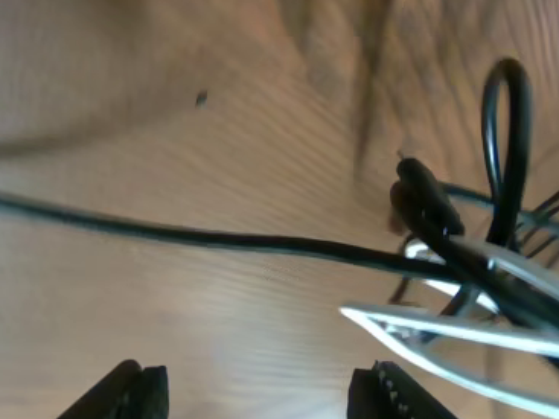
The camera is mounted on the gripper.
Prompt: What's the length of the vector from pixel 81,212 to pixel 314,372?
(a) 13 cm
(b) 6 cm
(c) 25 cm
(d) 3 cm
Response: (c)

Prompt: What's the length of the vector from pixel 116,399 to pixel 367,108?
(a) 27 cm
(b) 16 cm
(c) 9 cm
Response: (b)

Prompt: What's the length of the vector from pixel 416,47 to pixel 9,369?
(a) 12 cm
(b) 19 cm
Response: (b)

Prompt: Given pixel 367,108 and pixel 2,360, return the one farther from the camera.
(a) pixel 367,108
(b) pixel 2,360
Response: (a)

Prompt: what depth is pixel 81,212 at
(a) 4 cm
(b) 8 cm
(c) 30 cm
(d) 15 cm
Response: (d)

